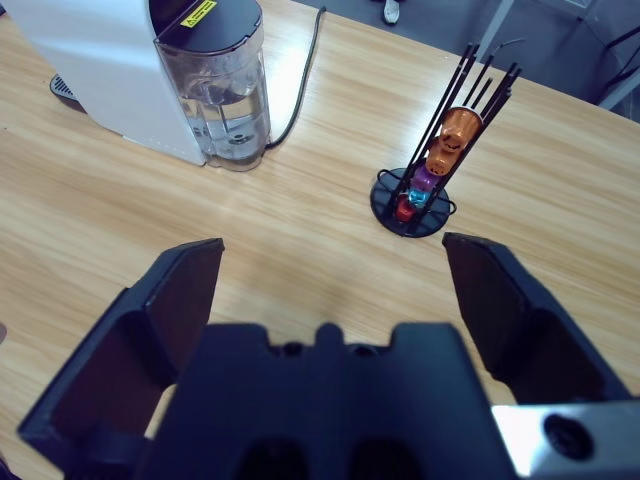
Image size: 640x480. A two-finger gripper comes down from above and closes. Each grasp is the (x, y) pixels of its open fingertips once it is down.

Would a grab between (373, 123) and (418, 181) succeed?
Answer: No

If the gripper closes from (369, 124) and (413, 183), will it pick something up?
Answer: No

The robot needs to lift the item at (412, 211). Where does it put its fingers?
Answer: [[431, 88], [502, 126]]

